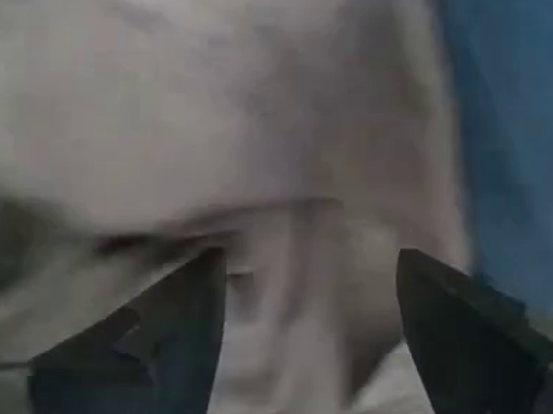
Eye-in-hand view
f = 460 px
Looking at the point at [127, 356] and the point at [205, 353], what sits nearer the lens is the point at [127, 356].
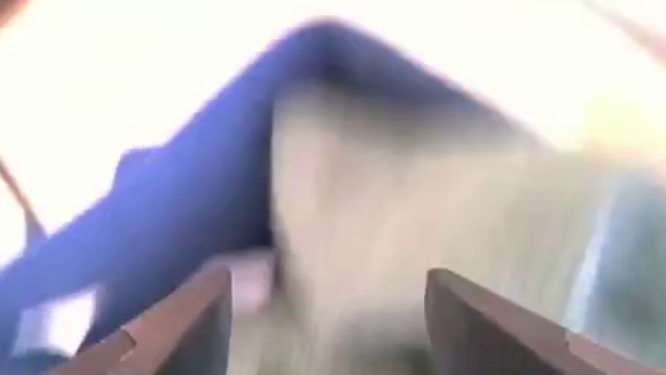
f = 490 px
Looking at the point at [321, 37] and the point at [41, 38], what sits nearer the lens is the point at [321, 37].
